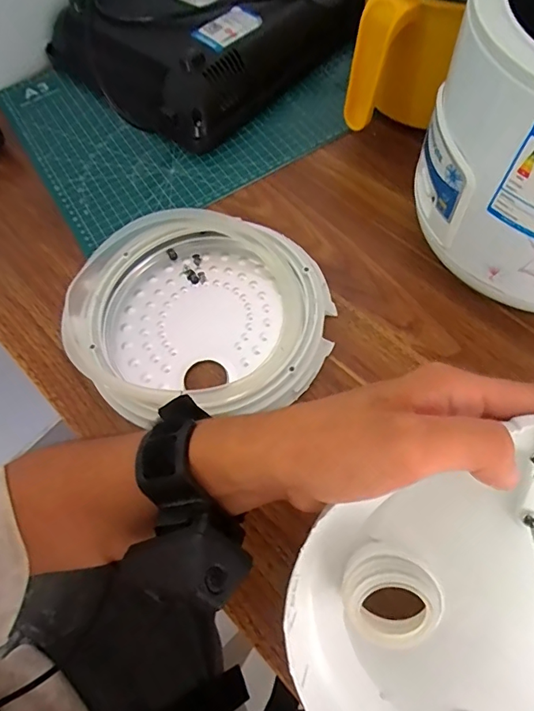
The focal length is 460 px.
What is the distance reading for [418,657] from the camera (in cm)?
22.6

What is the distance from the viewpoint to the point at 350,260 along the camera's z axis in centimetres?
40.3

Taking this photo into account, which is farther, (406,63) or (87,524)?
(406,63)

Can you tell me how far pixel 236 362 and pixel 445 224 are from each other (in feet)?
0.598

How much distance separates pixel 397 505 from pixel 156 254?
0.290 meters

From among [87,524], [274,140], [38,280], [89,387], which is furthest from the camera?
[274,140]

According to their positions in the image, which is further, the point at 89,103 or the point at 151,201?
the point at 89,103

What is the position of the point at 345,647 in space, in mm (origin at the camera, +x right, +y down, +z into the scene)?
(42, 156, 247)

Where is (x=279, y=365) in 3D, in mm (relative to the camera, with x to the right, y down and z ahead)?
(9, 7, 336)

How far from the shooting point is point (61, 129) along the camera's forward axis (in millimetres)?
500

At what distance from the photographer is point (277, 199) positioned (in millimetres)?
436

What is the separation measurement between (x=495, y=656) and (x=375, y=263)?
11.23 inches

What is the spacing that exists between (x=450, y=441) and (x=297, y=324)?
0.201 m

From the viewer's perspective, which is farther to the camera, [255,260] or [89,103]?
[89,103]

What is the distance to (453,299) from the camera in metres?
0.374

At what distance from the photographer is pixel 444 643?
22.4 cm

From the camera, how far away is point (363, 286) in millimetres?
386

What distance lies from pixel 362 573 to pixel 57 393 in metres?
0.262

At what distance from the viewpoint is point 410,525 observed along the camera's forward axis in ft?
0.747

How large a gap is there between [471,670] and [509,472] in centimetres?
12.3

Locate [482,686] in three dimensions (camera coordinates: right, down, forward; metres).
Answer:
(0.106, 0.163, 0.227)

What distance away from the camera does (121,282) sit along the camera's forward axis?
1.293ft

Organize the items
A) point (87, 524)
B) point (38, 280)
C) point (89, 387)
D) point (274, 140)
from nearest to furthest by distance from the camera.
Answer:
1. point (87, 524)
2. point (89, 387)
3. point (38, 280)
4. point (274, 140)
